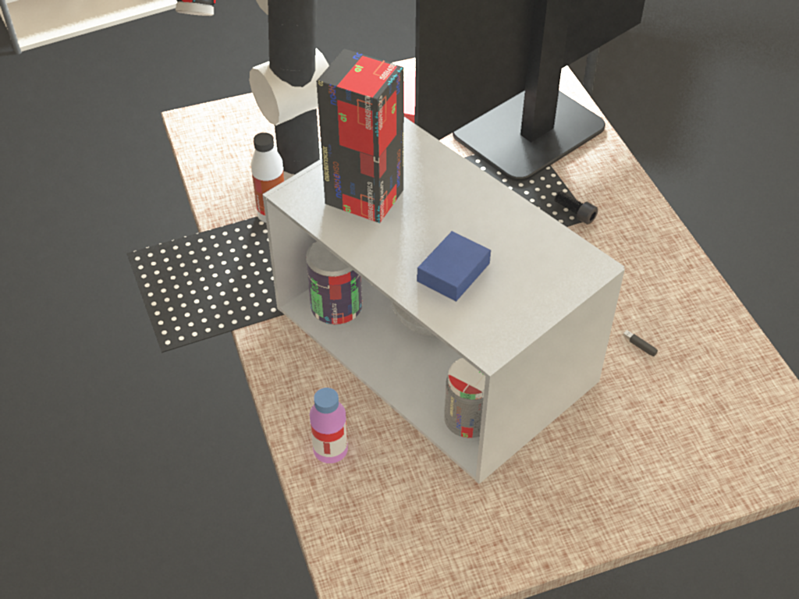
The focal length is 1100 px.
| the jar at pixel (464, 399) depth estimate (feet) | 4.5 |
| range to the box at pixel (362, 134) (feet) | 4.2 |
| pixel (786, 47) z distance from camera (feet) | 10.2 |
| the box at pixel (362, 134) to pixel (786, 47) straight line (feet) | 7.3 |
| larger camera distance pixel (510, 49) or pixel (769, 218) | pixel (769, 218) |
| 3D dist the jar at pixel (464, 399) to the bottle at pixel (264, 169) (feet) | 1.6 |
